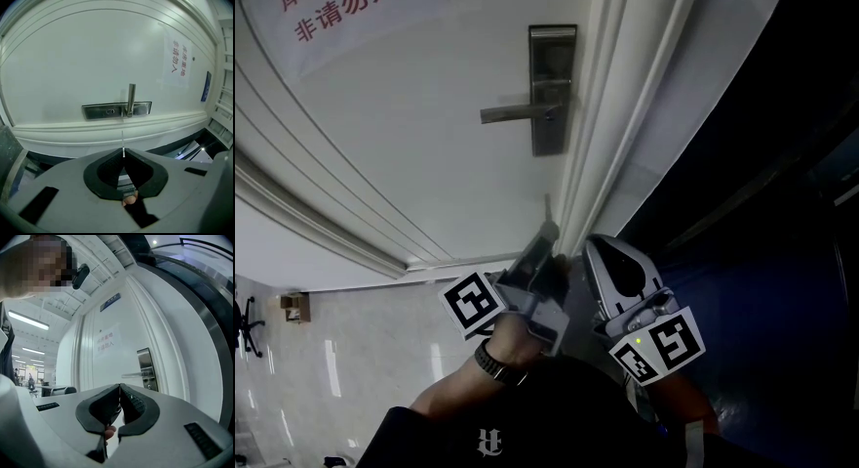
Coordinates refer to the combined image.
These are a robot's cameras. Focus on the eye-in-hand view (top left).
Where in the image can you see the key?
[123,152]

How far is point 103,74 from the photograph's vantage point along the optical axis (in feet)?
0.944

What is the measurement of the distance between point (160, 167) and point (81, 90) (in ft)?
1.221

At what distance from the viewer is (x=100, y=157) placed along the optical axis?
0.254ft

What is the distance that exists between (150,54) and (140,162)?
45.6 centimetres

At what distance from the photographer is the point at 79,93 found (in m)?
0.305

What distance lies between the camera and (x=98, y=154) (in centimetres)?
8.6

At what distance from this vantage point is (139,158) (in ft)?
0.235

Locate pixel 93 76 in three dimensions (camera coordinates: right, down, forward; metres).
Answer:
(-0.106, -0.186, 0.286)

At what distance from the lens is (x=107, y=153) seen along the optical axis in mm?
87

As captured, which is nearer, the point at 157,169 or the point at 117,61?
the point at 157,169

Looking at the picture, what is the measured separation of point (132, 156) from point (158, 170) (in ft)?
0.127

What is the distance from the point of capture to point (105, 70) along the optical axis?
0.923 feet

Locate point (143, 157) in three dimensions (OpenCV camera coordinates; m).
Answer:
(0.032, 0.051, 0.073)

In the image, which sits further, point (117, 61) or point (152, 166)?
point (117, 61)

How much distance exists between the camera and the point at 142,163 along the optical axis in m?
0.065
